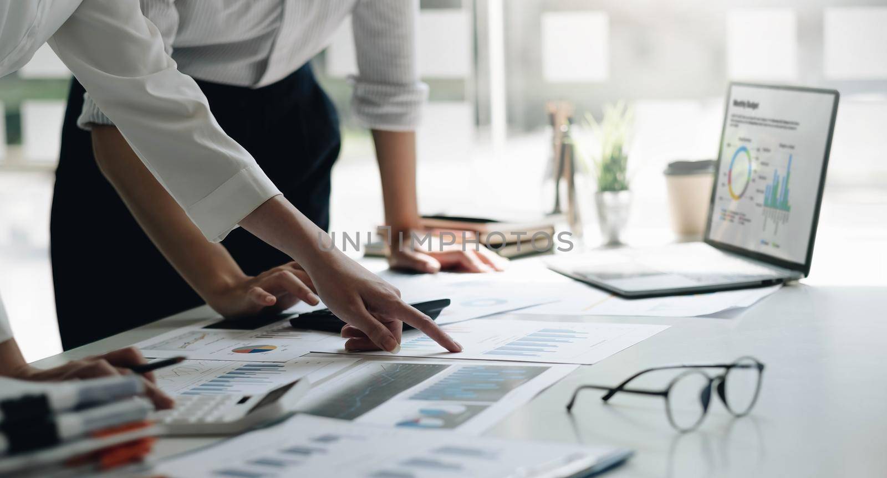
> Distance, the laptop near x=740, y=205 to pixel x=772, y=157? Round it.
8 centimeters
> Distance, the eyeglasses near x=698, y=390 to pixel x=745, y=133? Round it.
65 centimeters
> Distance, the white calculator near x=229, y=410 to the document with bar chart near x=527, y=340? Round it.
31 centimeters
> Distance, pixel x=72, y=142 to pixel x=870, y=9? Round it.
124 centimeters
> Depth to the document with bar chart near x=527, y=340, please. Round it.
It's 119 centimeters away.
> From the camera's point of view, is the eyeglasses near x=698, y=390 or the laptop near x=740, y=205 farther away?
The laptop is further away.
